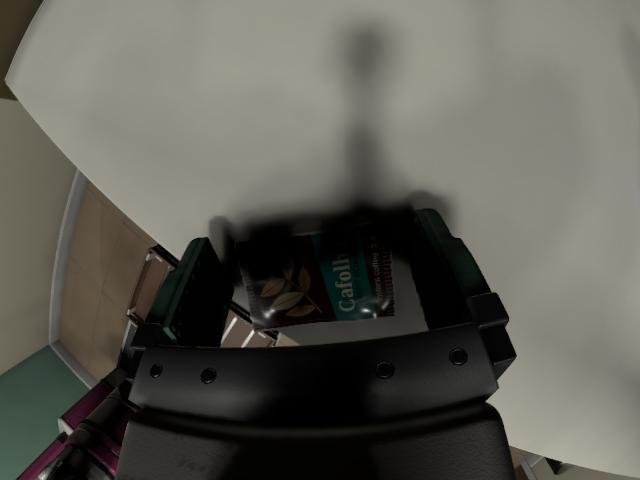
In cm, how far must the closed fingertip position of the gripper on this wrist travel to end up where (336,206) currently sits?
2.6

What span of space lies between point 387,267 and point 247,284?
0.241 ft

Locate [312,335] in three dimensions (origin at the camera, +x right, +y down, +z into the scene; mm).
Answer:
(-4, 53, 150)

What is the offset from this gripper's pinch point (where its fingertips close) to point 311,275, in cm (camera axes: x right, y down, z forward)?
(-0.1, 1.1, 0.8)

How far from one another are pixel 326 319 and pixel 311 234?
0.152 feet

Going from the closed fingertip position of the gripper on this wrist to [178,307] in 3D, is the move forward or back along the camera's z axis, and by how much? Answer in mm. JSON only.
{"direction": "back", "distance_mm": 39}

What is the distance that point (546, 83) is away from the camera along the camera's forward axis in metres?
0.11

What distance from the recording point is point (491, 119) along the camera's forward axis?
0.12m

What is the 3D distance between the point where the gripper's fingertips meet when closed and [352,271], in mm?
22

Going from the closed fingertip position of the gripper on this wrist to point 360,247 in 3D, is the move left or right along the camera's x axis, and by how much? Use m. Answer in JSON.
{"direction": "right", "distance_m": 0.023}

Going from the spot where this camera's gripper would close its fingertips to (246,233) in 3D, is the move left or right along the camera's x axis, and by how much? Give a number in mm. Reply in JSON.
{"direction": "left", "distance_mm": 35}

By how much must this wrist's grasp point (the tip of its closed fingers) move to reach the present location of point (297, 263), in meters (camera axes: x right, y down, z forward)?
(-0.008, 0.005, 0.008)

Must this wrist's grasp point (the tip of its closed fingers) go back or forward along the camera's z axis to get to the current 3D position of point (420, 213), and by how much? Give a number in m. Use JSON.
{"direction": "back", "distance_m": 0.019}

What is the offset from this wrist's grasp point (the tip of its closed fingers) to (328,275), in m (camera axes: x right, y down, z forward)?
(0.007, 0.011, 0.007)

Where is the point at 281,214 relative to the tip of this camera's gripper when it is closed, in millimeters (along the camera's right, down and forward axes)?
(-16, -20, 7)

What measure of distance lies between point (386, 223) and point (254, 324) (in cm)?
9.0

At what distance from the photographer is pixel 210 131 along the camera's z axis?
133 mm

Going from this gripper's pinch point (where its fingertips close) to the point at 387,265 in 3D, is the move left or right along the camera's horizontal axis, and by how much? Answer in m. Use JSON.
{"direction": "right", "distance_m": 0.037}

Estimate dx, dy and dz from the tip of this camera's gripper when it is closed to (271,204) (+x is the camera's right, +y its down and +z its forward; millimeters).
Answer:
(-21, -25, 7)

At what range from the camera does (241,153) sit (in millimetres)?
134
